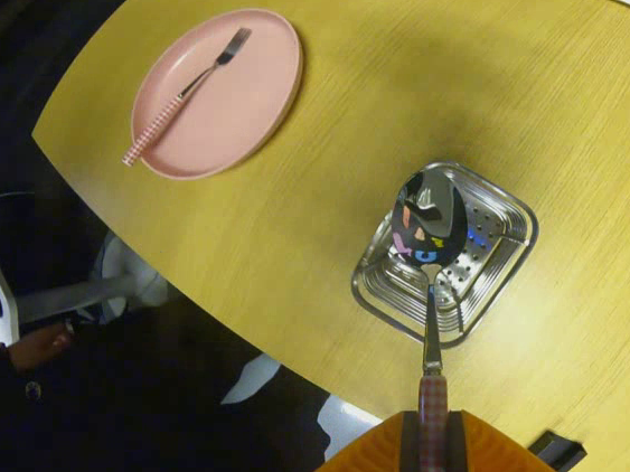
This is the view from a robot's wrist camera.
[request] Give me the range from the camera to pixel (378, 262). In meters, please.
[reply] 0.28 meters
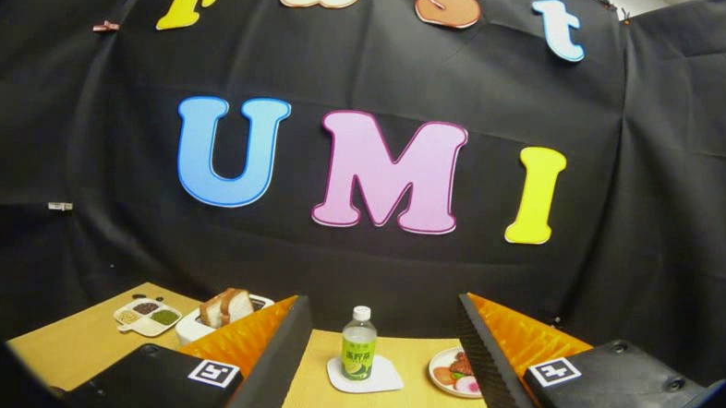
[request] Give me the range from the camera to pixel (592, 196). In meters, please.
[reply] 0.72 meters
